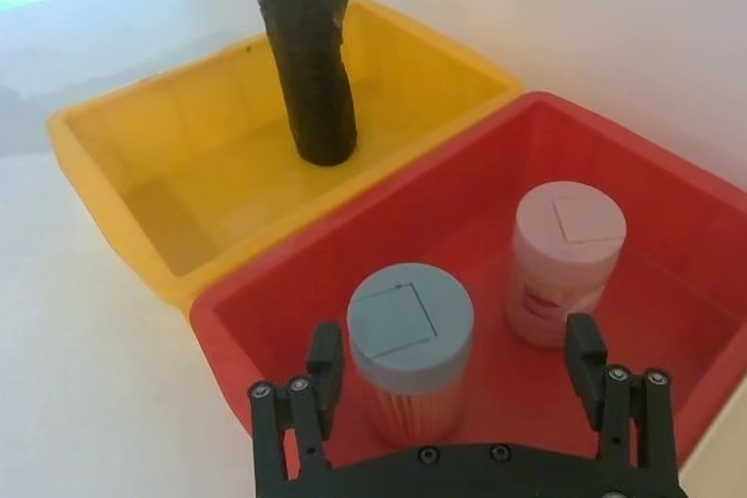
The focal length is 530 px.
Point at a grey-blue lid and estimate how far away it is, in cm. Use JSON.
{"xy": [409, 309], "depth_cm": 20.3}
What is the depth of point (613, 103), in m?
0.379
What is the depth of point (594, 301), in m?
0.261
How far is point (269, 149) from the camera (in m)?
0.397
